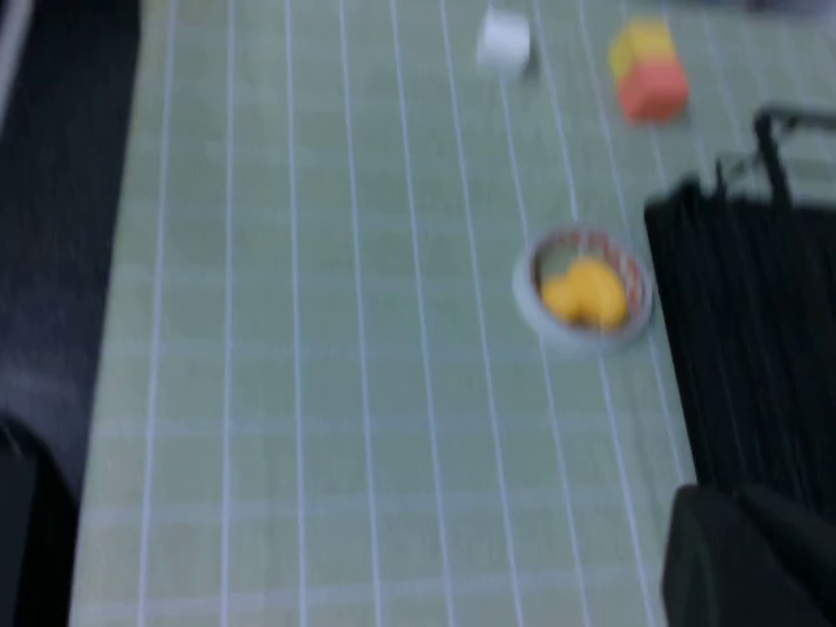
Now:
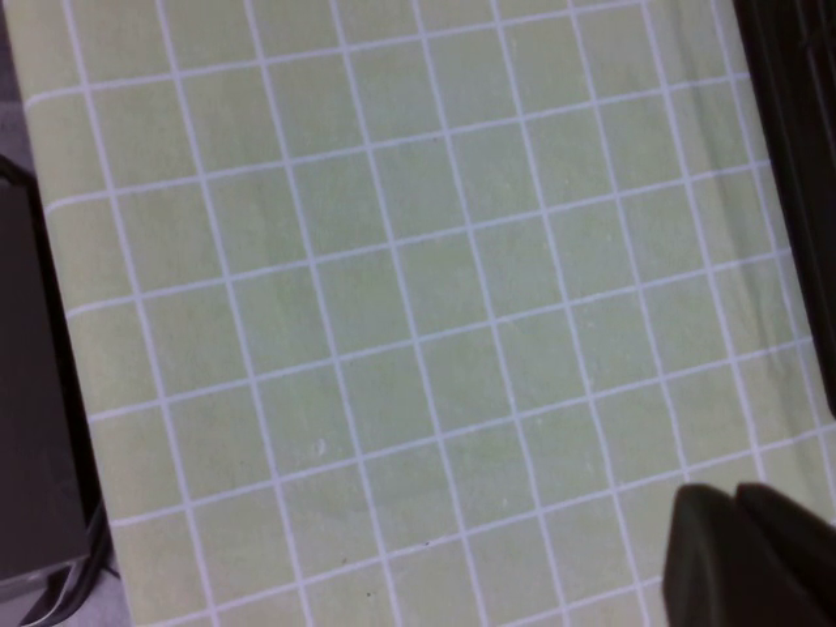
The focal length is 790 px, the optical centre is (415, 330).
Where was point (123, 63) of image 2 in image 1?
[184, 405]
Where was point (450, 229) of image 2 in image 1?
[432, 586]
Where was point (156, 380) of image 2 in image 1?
out of view
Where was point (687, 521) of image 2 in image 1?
on the gripper
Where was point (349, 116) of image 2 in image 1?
[361, 473]
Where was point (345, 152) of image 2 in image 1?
[352, 503]
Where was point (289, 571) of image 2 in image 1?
out of view
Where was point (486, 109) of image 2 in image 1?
[477, 483]
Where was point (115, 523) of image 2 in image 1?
out of view
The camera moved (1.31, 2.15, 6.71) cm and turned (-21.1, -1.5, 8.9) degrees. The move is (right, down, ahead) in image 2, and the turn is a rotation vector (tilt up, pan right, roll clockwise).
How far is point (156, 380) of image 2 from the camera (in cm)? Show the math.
Match in image 1: out of view, so can't triangulate
Depth by eye: about 36.8 cm
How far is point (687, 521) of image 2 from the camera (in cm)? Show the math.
Match in image 1: it moves with the camera, so can't triangulate
Depth by eye: about 10.9 cm
